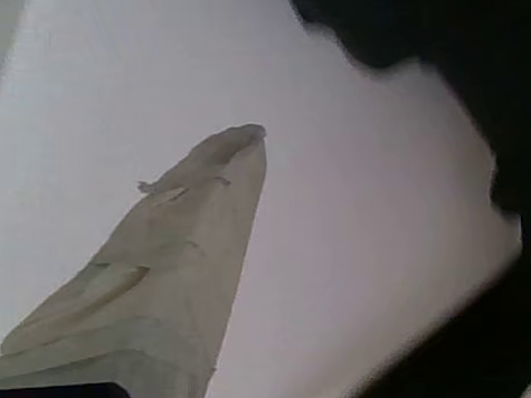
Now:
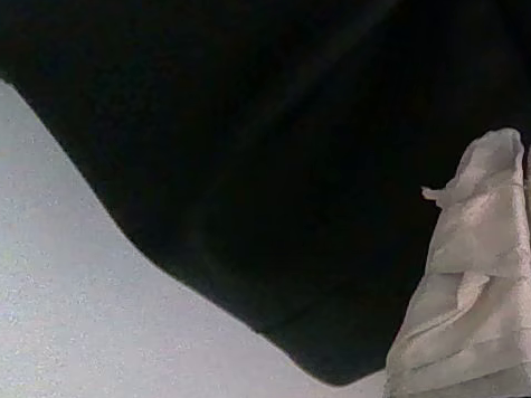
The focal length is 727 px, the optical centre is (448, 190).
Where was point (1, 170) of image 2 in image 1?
out of view
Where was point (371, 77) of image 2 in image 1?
out of view
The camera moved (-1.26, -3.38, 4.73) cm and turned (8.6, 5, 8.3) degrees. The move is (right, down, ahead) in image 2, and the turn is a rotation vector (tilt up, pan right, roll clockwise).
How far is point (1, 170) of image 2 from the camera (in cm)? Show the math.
In image 1: out of view, so can't triangulate
Estimated depth ≈ 19.3 cm
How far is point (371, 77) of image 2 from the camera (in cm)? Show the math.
In image 1: out of view, so can't triangulate
Estimated depth ≈ 14.0 cm
